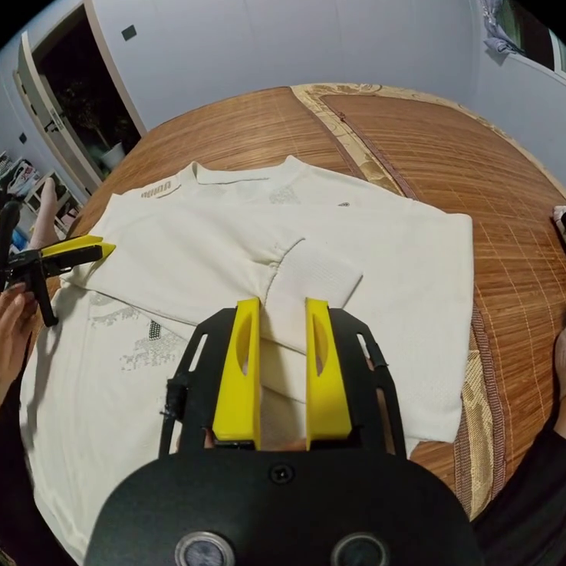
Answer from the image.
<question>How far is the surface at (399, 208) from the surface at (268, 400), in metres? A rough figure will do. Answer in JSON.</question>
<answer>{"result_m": 0.28}</answer>
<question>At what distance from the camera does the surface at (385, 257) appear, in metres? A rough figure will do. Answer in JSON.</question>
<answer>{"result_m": 0.22}</answer>
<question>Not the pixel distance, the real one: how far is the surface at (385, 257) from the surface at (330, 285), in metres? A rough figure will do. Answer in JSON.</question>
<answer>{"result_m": 0.07}</answer>
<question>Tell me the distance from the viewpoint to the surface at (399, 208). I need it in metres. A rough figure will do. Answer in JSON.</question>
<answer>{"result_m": 0.26}</answer>
